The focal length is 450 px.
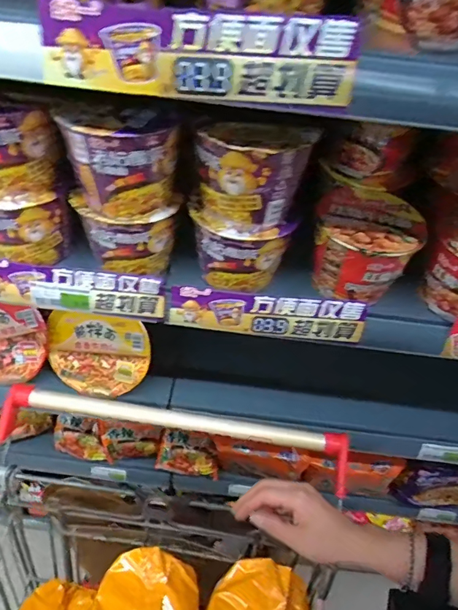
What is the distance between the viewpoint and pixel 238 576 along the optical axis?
58.9 cm

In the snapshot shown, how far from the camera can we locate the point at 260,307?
565mm

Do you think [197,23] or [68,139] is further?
[68,139]

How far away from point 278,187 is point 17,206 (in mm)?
288

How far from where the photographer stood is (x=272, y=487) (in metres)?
0.510

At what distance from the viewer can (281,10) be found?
33.2 centimetres

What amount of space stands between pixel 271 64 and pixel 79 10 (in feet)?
0.498

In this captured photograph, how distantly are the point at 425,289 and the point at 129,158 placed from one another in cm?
39.2

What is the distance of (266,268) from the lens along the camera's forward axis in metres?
0.537

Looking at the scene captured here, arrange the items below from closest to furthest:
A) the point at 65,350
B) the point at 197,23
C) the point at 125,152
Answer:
the point at 197,23
the point at 125,152
the point at 65,350

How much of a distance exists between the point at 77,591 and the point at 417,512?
0.709 metres

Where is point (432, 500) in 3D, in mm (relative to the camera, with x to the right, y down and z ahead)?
(430, 413, 945)

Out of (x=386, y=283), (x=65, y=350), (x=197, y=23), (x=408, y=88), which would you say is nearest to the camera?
(x=197, y=23)

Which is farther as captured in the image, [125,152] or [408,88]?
[125,152]

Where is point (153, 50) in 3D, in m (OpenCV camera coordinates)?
(-0.059, -0.200, 0.351)

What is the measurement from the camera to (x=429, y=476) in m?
0.894

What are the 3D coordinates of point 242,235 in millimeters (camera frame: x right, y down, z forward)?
(15, -77, 492)

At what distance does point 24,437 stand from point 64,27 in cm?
87.2

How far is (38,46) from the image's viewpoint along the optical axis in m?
0.359

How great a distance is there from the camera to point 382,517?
98.7 cm

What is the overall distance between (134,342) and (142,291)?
8.12 inches

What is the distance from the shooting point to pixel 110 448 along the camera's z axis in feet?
3.145

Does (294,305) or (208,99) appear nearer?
(208,99)
